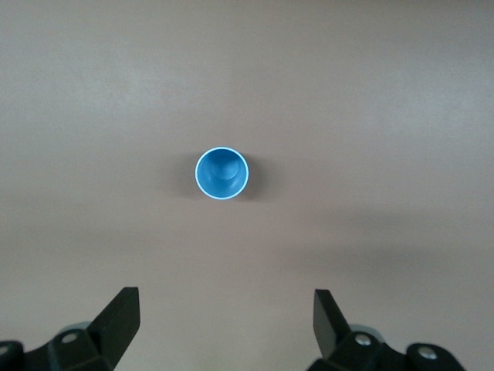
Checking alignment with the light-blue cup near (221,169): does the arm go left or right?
Left!
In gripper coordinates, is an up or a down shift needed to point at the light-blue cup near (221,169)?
It's up in the gripper's frame.
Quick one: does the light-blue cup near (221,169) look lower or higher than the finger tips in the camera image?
In the camera image, the light-blue cup near (221,169) appears higher than the finger tips.
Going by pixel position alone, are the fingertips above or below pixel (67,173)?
The fingertips appear below pixel (67,173) in the picture.
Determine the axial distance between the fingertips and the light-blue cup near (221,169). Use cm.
39.2cm ahead.
